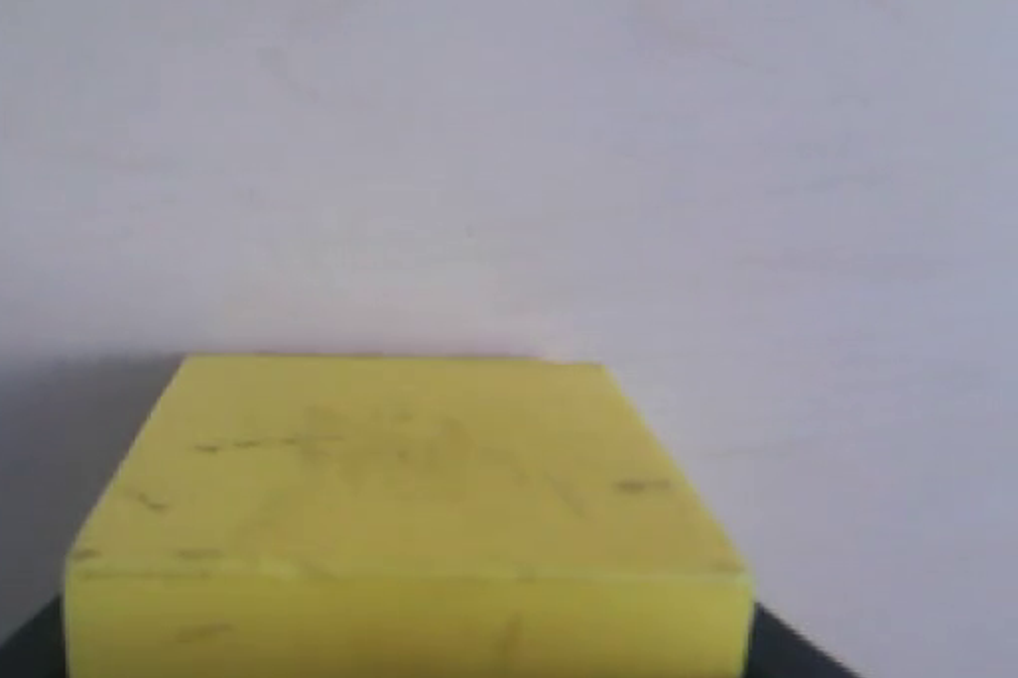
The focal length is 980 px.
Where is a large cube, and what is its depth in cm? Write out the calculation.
Pixel: (407, 613)
Edges: (66, 614), (751, 614)
Apparent span = 751 - 66 = 685 px
Physical span ≈ 5.7 cm
Depth = focal length * physical span / apparent span = 980 * 5.7 / 685 = 8.2 cm
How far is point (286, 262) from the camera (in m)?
0.145
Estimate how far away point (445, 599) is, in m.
0.081
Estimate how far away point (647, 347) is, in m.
0.150
